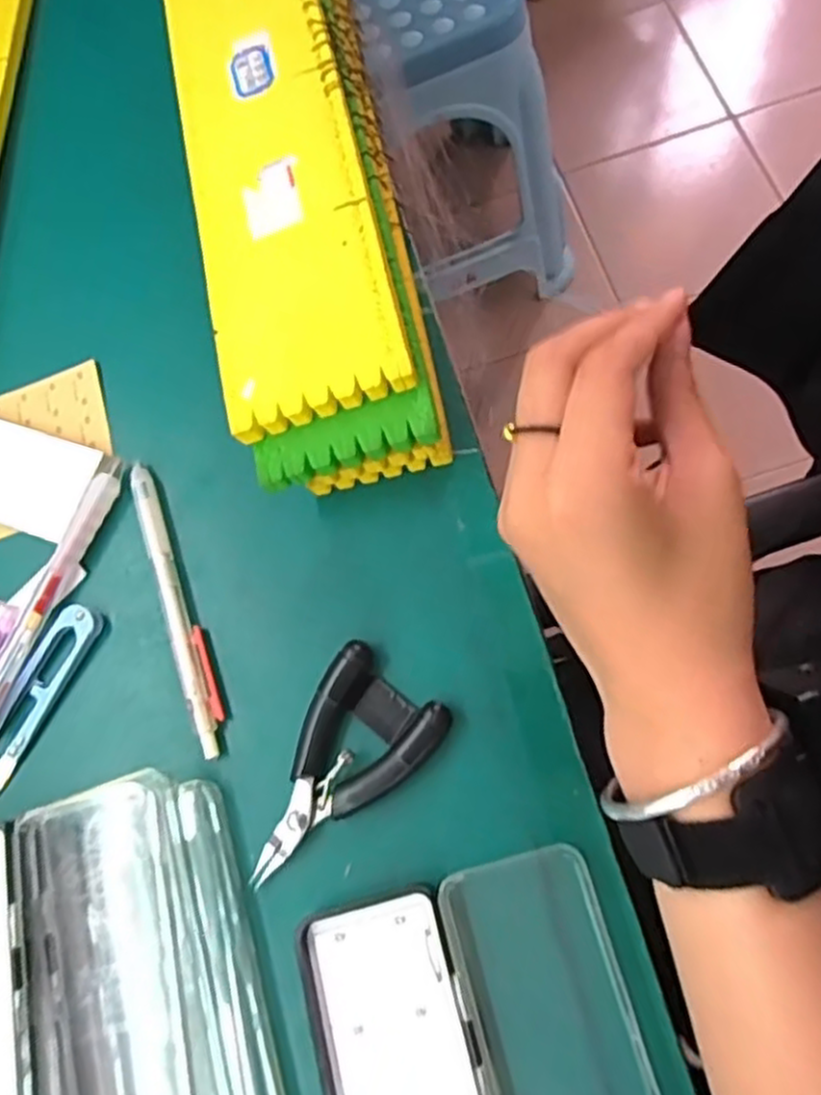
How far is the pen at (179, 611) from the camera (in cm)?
33.4
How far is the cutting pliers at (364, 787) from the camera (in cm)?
29.6
